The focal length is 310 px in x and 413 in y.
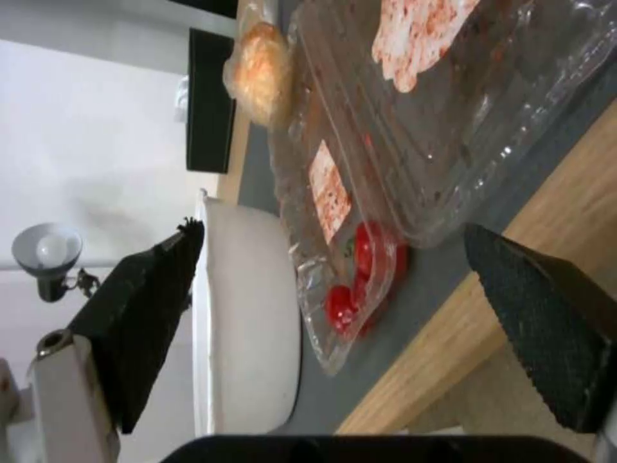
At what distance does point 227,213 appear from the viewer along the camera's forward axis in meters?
0.32

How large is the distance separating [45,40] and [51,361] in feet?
2.54

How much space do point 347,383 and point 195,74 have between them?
1.719ft

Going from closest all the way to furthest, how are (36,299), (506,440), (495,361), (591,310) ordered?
(506,440)
(591,310)
(495,361)
(36,299)

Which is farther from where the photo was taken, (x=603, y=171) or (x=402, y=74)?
(x=402, y=74)

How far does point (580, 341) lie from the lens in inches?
2.84

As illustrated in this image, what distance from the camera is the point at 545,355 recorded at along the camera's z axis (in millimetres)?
83

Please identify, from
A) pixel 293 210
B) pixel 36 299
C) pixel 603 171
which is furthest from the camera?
pixel 36 299

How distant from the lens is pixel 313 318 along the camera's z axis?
0.739 feet

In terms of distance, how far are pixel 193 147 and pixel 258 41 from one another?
39.7cm

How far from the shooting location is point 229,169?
28.20 inches

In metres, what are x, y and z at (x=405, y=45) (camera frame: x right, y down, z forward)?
(0.051, -0.073, 0.164)

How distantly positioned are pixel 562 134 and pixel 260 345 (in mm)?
239

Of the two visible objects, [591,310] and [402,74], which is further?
[402,74]

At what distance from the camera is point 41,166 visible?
2.390ft

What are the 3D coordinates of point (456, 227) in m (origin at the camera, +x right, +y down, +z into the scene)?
(0.067, -0.001, 0.142)

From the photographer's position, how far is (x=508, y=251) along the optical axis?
0.10m

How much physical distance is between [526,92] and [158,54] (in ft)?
2.60

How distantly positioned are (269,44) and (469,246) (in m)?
0.27

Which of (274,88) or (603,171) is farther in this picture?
(274,88)

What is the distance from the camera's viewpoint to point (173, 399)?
1.07 m

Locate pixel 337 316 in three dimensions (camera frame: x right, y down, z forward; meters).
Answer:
(0.018, 0.042, 0.204)

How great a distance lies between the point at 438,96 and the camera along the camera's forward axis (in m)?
0.15
